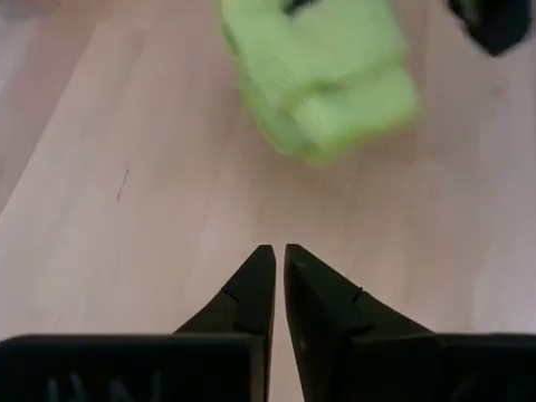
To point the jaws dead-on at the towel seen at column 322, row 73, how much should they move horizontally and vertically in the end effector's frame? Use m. 0.026 m right; 0.056 m up
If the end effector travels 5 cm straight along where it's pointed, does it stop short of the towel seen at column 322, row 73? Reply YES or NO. YES
